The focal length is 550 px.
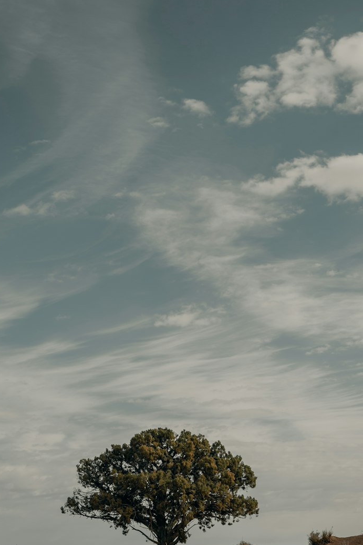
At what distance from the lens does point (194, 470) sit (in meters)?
36.1

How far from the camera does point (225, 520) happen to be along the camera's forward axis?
35.8 m

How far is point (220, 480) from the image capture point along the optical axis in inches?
1403

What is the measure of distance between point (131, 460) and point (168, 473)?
3408 millimetres

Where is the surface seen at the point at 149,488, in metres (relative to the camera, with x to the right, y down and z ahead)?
(-1.88, 12.97, 33.37)

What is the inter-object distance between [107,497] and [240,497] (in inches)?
335

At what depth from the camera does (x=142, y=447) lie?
3545cm

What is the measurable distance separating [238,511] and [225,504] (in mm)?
1281

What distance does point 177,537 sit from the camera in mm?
35128

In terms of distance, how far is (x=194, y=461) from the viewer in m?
36.6

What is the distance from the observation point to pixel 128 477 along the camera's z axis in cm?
3373

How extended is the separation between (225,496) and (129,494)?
19.4ft

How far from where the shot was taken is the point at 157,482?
33422 mm

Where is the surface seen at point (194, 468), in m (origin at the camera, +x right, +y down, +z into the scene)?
(0.82, 12.73, 36.12)

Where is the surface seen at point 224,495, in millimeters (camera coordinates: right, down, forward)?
(2612, 13962, 34919)

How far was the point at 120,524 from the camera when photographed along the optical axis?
1378 inches
